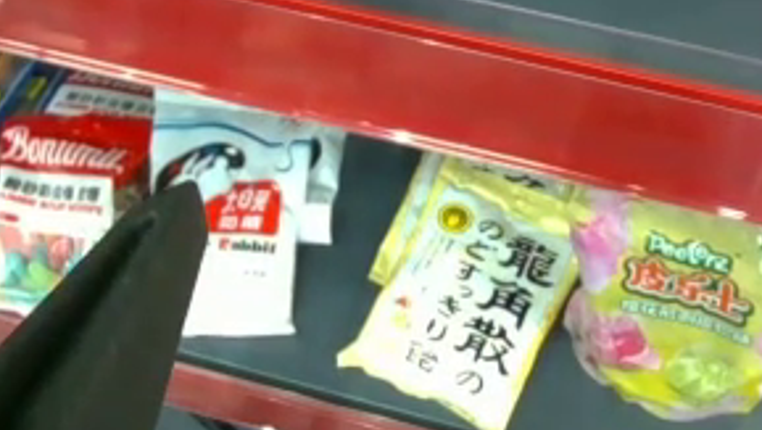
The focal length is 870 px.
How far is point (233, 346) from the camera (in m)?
0.642
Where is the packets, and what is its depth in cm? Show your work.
Pixel: (497, 283)
Edge pixels: (382, 246), (555, 323)
Apparent size = sqrt((555 - 382)^2 + (323 - 246)^2) = 189 px
Real size: about 14.4 cm
Depth = focal length * real size / apparent size = 870 * 14.4 / 189 = 66.3 cm
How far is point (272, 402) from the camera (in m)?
0.638
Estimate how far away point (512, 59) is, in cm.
24.7
